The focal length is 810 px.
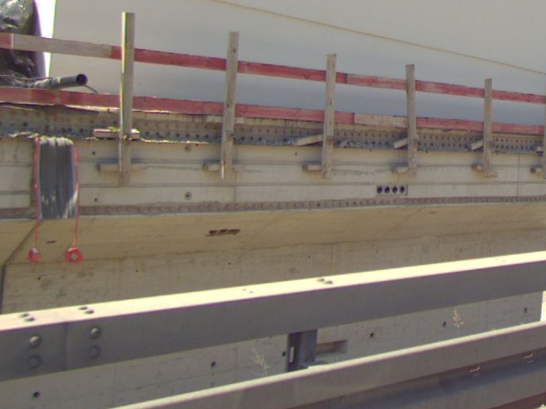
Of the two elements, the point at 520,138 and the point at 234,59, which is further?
the point at 520,138

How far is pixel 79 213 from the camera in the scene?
880cm

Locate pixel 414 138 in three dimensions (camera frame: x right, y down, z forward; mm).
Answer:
(2046, -914, 11469)

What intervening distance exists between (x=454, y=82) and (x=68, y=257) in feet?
22.7

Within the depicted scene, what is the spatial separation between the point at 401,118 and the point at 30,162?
16.6ft

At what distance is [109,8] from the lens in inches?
381

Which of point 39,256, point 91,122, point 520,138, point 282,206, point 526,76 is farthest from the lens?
point 526,76

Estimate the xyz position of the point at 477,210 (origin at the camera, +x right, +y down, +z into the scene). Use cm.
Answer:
(336, 11, 1298)

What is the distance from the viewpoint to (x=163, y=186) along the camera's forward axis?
970cm

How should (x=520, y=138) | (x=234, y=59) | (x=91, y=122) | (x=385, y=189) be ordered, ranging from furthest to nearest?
1. (x=520, y=138)
2. (x=385, y=189)
3. (x=234, y=59)
4. (x=91, y=122)

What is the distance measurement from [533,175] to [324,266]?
396 centimetres

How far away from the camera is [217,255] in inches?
450

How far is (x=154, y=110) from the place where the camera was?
9488 mm

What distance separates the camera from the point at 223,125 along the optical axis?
32.7ft

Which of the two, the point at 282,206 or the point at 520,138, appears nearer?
the point at 282,206

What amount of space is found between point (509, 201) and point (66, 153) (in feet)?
24.1

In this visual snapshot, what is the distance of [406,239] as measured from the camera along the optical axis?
1328 centimetres

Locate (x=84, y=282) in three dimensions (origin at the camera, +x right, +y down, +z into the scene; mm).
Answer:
(-2241, 893, 10487)

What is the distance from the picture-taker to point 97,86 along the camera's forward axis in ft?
31.9

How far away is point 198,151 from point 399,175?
10.6ft

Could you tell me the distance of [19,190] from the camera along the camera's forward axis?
8835 mm

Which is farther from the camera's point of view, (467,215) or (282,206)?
(467,215)

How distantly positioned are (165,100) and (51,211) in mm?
1746
